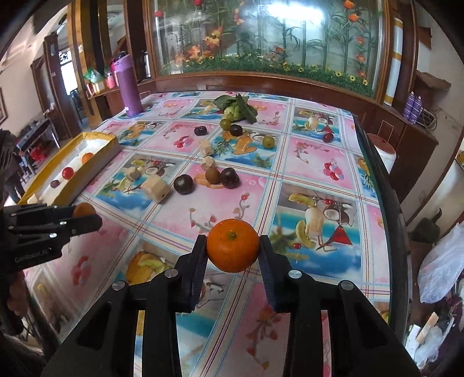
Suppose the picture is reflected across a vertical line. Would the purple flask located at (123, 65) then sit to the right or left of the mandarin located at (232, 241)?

right

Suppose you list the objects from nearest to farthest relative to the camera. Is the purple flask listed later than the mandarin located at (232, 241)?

yes

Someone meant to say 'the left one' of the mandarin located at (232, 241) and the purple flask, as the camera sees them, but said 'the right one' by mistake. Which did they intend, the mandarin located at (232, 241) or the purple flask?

the purple flask

